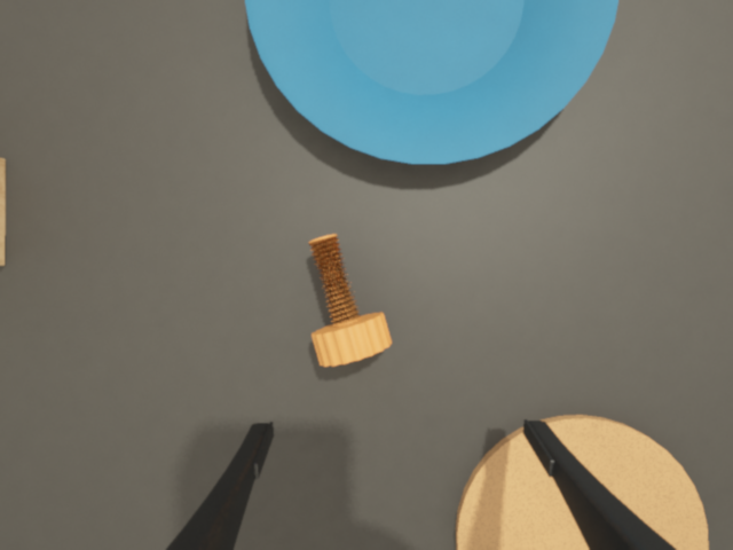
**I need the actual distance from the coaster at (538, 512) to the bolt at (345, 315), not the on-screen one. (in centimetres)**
11.4 cm.

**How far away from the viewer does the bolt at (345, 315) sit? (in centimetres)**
15.0 cm.

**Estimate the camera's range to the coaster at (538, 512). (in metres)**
0.162 m.

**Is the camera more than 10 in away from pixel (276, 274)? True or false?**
False.

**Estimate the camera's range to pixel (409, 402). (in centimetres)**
16.8 cm.

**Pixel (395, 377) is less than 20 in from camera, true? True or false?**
True.

